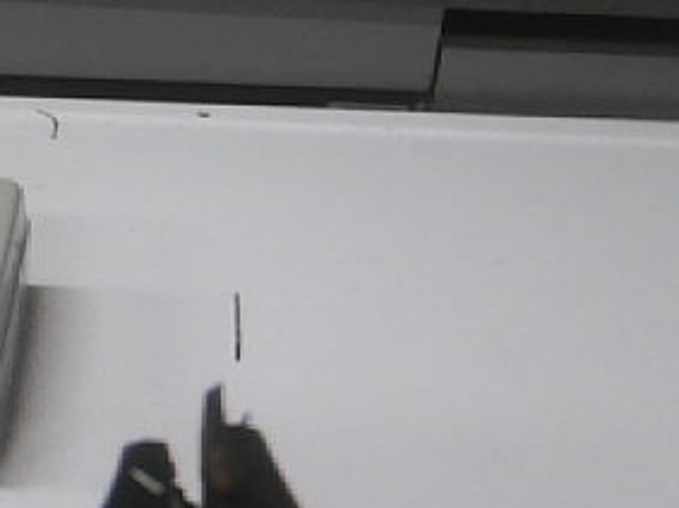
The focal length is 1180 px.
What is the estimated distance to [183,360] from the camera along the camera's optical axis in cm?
39.9

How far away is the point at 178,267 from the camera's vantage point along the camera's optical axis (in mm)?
444

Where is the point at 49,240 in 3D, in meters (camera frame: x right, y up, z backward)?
(-0.112, 0.005, -0.447)

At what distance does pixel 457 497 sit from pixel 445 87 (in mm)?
254

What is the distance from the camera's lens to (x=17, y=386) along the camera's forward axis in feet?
1.239

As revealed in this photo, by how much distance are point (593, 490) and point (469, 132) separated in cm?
21.9

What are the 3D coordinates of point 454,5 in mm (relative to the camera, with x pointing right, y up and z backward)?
(49, 108, -521)

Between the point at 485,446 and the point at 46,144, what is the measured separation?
0.774 ft

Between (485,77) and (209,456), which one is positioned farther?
(485,77)

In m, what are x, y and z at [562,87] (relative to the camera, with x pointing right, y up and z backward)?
(0.103, 0.079, -0.573)

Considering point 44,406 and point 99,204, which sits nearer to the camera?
point 44,406

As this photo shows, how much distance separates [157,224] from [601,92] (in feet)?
0.763

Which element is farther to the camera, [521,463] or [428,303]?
[428,303]

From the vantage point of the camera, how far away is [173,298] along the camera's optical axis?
1.401 feet

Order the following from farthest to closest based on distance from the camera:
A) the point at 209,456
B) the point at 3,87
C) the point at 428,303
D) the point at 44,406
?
the point at 3,87 → the point at 428,303 → the point at 44,406 → the point at 209,456

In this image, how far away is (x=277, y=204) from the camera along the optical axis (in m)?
0.485

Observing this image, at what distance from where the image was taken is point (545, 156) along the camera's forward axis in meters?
0.541

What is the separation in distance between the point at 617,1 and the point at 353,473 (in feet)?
0.864

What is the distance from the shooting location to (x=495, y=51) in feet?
1.832

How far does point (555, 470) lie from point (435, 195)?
0.157 m

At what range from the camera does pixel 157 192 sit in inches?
19.02

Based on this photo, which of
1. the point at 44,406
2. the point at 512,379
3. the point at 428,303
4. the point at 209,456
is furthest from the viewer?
the point at 428,303

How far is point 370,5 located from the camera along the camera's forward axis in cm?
53.1
